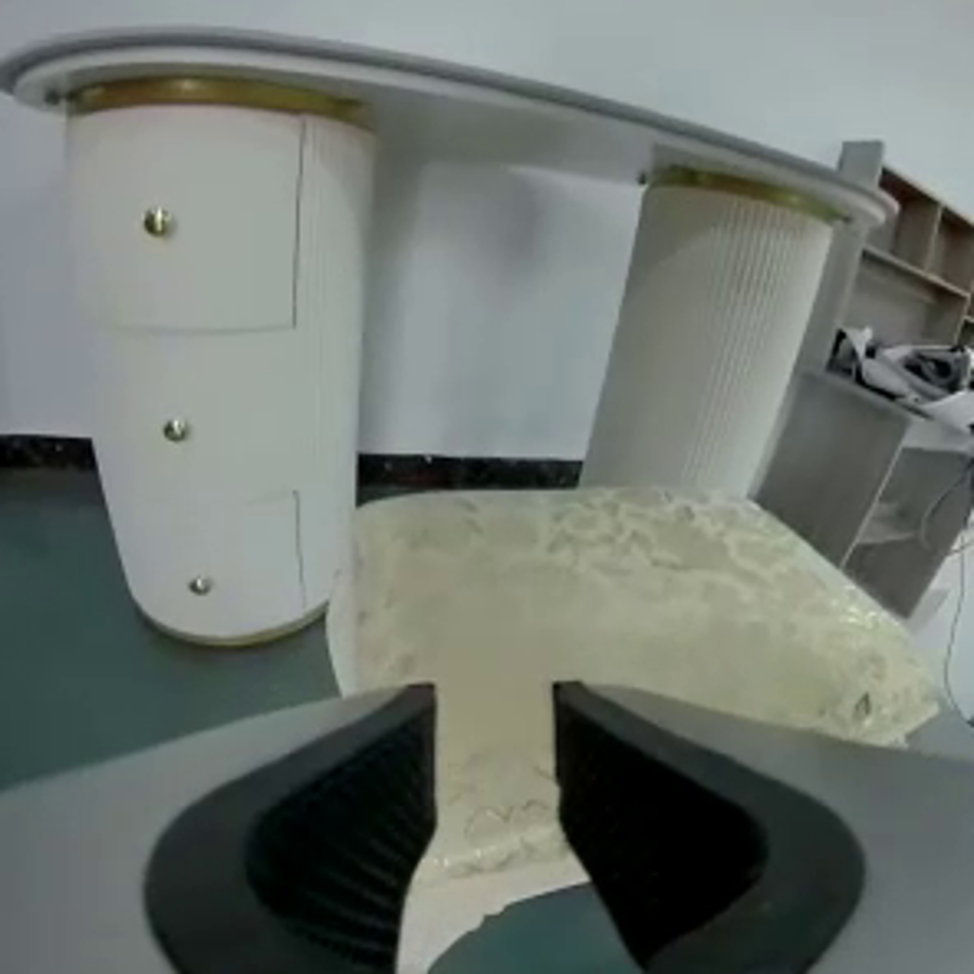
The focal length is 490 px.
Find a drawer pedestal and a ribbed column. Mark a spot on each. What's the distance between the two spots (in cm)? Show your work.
Drawer pedestal: pixel (222, 366), depth ≈ 48.1 cm
Ribbed column: pixel (712, 340), depth ≈ 61.4 cm
Gap in the image plane ≈ 57.2 cm
Depth gap = 61.4 − 48.1 = 13.3 cm
Distance = √(gap in the image plane² + depth gap²) = √(57.2² + 13.3²) = 58.7 cm
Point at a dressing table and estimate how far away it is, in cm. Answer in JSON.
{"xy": [432, 93], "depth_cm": 39.5}
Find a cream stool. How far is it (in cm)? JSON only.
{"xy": [607, 593], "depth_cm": 26.3}
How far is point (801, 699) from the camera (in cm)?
21.0
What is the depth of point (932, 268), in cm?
117.3
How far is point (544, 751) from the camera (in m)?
0.178
